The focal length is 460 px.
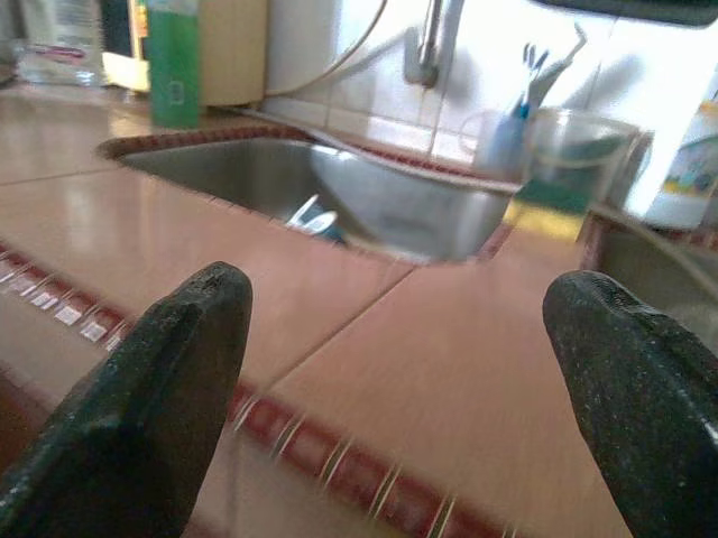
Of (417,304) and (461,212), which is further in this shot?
(461,212)

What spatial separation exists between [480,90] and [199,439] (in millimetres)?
645

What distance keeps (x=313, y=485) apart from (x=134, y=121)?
1.912 ft

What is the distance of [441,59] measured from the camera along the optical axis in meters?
0.637

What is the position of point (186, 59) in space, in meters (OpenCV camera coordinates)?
(-0.212, -0.253, 0.559)

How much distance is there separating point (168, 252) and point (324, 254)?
94mm

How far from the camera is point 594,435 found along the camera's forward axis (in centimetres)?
8.2

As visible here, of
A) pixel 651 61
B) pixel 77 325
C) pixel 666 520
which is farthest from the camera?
pixel 651 61

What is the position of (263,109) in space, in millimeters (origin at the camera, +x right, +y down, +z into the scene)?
(-169, -275, 806)

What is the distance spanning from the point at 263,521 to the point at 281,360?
0.200 feet

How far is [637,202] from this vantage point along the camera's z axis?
0.492m

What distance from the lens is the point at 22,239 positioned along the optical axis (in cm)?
25.9

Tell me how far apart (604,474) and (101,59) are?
927 mm

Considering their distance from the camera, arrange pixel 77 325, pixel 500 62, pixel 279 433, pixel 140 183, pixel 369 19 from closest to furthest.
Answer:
1. pixel 279 433
2. pixel 77 325
3. pixel 140 183
4. pixel 500 62
5. pixel 369 19

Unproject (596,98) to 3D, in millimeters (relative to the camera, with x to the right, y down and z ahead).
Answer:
(296, -206, 559)

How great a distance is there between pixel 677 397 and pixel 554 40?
0.616 metres

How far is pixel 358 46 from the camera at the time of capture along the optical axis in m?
0.688

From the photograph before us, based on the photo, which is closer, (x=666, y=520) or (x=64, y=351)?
(x=666, y=520)

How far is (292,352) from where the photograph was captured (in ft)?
0.653

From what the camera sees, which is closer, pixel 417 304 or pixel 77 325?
pixel 77 325

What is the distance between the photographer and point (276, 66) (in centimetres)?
77.1

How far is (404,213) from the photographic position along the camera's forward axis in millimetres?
635

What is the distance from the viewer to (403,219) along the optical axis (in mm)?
639
